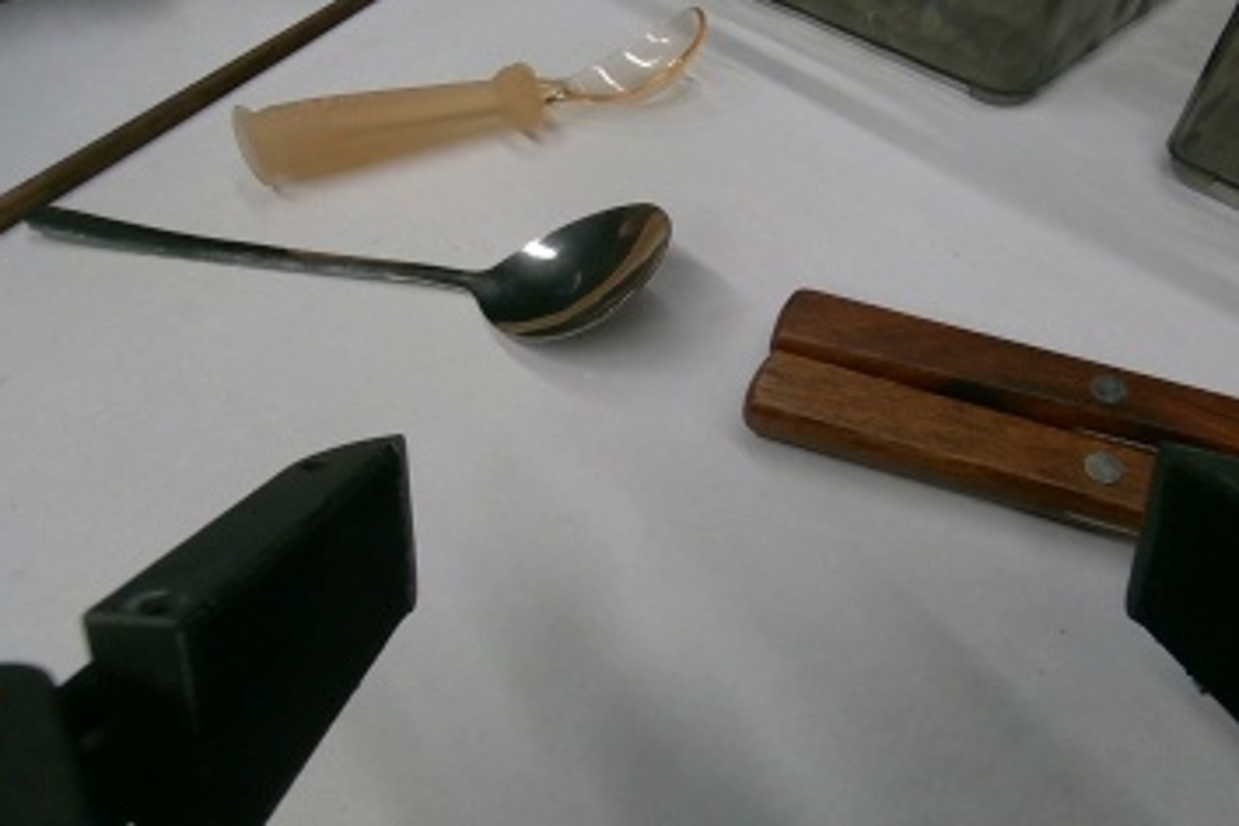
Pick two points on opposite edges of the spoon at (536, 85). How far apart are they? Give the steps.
Real size ≈ 12.4 cm
Edges: (242, 150), (697, 51)
Size in pixels = √((697 − 242)² + (150 − 51)²) = 466 px
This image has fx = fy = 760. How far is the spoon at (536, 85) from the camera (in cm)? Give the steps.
Depth = focal length × real size ÷ size in pixels = 760 × 12.4 ÷ 466 = 20.2 cm
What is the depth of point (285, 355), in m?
0.169
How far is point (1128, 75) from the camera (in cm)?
20.2
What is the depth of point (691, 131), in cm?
20.4
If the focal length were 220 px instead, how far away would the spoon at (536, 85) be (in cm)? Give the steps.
Depth = focal length × real size ÷ size in pixels = 220 × 12.4 ÷ 466 = 5.9 cm
